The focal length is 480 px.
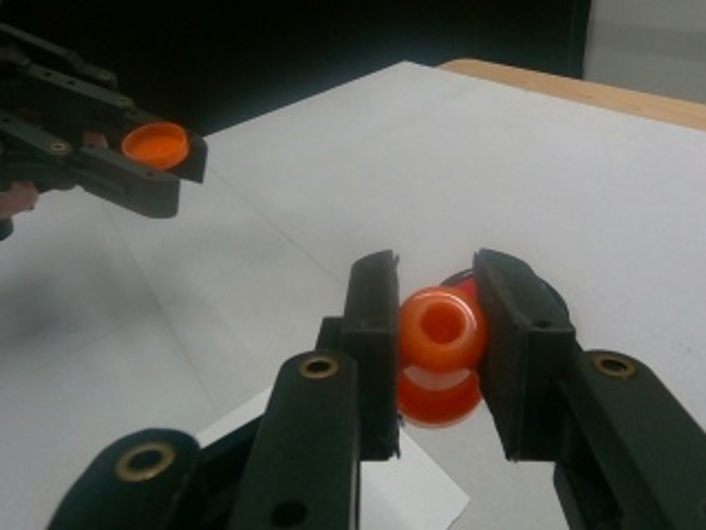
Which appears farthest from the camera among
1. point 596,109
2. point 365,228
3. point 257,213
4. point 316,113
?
point 316,113

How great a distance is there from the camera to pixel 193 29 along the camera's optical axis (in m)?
0.671

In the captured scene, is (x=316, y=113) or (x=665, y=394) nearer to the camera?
(x=665, y=394)

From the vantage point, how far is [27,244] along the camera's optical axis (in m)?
0.399

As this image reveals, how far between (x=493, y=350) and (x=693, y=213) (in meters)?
0.264

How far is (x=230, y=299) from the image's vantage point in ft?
0.971

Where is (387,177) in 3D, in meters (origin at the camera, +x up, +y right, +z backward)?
(0.069, 0.028, -0.377)

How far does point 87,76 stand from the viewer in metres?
0.242

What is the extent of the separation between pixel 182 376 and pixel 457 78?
428 mm

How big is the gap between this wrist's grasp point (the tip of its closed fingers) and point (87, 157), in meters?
0.165

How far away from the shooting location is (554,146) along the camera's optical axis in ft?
1.205

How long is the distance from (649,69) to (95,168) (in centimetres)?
176.4

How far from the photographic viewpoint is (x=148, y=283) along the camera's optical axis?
0.325 meters

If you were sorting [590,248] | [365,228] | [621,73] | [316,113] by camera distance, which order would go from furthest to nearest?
[621,73]
[316,113]
[365,228]
[590,248]

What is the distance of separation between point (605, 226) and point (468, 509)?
19.1 centimetres

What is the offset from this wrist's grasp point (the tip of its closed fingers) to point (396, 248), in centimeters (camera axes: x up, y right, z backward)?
(1.7, 0.9, -19.2)

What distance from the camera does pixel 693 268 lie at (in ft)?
0.778

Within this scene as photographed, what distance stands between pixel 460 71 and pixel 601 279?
423 millimetres

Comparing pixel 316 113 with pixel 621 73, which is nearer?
pixel 316 113

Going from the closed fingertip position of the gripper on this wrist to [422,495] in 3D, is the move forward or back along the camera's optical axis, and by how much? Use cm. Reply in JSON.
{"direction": "forward", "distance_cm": 6.7}

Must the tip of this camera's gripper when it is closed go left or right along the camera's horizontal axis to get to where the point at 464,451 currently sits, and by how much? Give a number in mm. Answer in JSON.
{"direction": "right", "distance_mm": 26}

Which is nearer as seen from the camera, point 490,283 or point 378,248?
point 490,283

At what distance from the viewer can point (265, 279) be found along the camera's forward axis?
0.304m

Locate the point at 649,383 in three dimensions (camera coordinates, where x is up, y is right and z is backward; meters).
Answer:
(-0.016, 0.041, -0.063)

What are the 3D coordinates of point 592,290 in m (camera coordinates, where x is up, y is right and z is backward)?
(-0.013, 0.125, -0.240)

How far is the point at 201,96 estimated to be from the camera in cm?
70.9

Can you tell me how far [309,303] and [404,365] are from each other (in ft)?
0.628
